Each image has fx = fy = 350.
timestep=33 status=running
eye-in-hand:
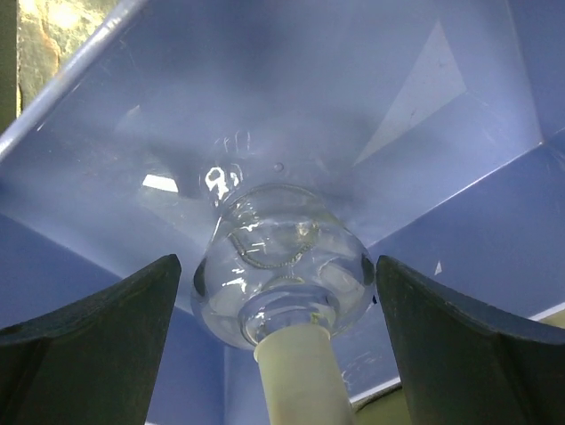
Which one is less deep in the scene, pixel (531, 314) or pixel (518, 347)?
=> pixel (518, 347)
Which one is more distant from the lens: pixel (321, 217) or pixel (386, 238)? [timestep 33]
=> pixel (386, 238)
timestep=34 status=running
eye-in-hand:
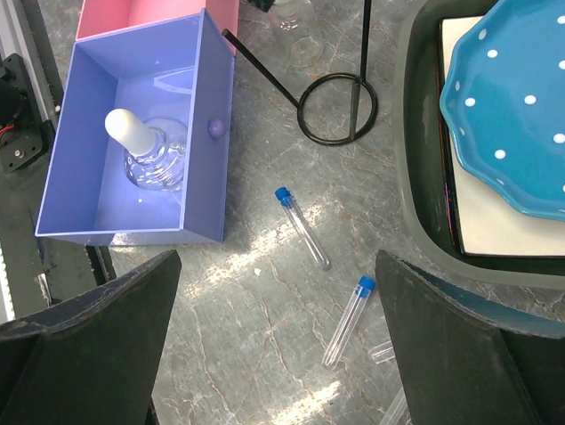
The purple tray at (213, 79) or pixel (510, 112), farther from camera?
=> purple tray at (213, 79)
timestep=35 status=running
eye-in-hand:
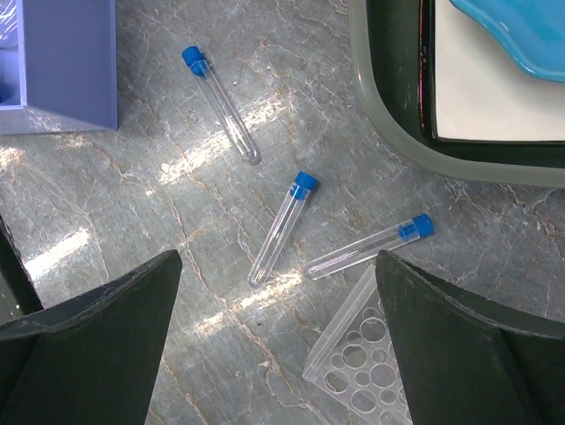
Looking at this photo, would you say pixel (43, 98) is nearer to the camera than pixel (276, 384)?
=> Yep
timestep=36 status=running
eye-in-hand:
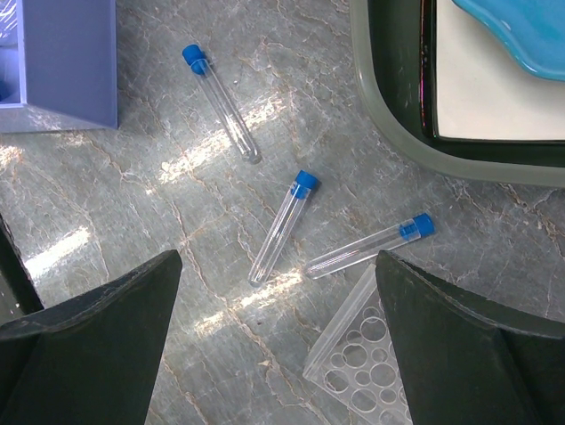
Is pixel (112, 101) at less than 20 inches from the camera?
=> Yep
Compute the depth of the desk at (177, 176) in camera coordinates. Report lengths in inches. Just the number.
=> 9.9
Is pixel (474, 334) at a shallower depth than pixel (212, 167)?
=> Yep
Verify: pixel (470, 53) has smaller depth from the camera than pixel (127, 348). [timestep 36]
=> Nope
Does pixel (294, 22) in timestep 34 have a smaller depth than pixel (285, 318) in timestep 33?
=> Nope
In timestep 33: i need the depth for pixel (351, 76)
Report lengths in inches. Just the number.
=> 5.5
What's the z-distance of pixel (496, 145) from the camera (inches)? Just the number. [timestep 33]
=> 6.7
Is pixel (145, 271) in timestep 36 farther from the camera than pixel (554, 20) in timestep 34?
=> Nope
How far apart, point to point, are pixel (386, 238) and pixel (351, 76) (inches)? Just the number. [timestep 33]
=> 3.7
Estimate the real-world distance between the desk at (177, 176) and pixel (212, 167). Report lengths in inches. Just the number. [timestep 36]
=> 1.1
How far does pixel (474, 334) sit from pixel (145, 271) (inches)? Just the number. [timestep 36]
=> 3.9
